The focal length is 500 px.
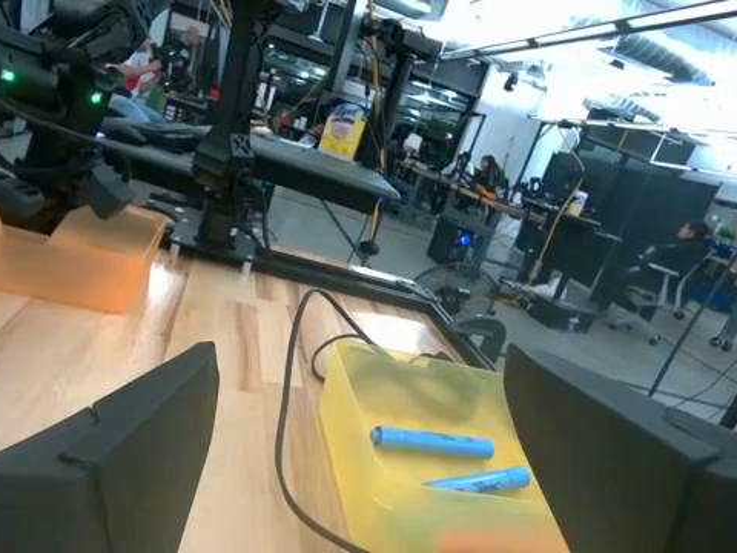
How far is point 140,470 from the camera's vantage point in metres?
0.064

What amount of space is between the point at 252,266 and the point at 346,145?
0.802 m

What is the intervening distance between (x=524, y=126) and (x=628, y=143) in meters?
1.000

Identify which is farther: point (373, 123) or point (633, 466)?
point (373, 123)

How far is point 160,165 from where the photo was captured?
3.259 ft

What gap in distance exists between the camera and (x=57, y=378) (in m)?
0.360

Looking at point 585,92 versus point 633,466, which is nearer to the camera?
point 633,466

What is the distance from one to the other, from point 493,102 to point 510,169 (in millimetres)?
728

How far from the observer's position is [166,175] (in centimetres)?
100.2

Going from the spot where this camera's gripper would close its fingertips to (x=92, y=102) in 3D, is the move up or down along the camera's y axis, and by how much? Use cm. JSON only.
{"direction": "up", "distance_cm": 19.0}

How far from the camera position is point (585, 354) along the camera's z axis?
13.565 feet

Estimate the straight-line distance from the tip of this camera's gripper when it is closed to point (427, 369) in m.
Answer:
0.393

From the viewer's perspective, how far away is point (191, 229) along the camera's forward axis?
0.758 metres

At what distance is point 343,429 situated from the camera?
0.385m

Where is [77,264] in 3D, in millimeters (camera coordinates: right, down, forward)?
(-284, -11, 456)

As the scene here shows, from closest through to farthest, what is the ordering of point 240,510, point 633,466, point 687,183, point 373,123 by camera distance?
point 633,466, point 240,510, point 373,123, point 687,183

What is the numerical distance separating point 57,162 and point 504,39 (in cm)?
518.4

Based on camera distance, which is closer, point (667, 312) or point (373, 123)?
point (373, 123)

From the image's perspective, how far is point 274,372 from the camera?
0.491 m

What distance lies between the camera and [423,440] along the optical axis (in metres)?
0.439

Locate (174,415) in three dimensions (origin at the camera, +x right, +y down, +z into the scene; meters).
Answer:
(-0.031, 0.022, 0.076)

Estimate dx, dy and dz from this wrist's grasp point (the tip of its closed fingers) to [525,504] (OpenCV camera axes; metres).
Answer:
(0.102, 0.129, 0.222)

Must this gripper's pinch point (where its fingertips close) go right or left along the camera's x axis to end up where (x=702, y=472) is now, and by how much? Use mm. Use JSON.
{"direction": "right", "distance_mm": 41}

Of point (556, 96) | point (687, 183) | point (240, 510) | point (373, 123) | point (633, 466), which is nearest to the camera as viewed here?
point (633, 466)

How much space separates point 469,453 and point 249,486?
21.0 cm

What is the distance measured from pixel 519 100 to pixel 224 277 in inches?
209.47

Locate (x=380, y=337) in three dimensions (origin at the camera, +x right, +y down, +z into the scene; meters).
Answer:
(0.014, 0.082, 0.680)
